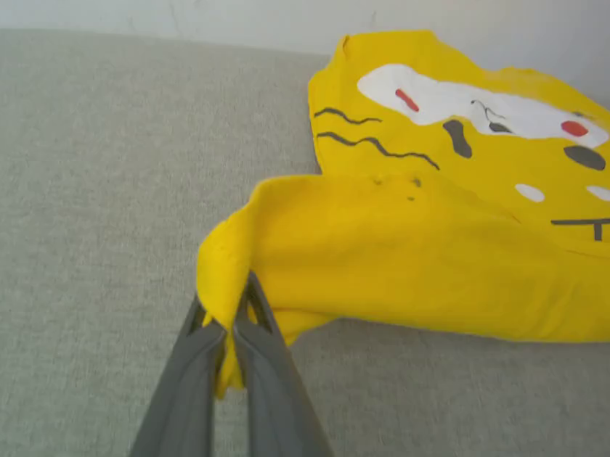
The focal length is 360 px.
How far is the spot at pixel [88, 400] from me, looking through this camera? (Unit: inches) 5.2 inches
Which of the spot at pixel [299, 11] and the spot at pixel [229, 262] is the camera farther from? the spot at pixel [299, 11]
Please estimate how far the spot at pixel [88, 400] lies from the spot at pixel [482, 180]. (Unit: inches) 10.5 inches
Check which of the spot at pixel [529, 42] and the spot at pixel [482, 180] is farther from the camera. the spot at pixel [529, 42]
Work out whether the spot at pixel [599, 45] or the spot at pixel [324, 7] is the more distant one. the spot at pixel [599, 45]
